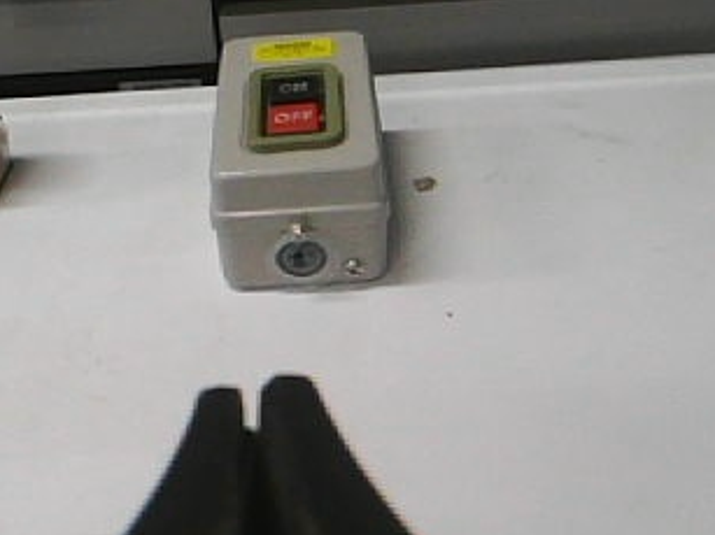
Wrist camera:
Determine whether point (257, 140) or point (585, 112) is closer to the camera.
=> It looks like point (257, 140) is nearer.
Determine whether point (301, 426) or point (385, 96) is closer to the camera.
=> It looks like point (301, 426) is nearer.
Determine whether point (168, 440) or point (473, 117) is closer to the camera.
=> It looks like point (168, 440) is nearer.
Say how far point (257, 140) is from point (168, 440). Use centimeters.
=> Looks like 10.2 cm.
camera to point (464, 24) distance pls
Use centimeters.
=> 50.9 cm from the camera.
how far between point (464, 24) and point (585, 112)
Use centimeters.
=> Approximately 6.9 cm.
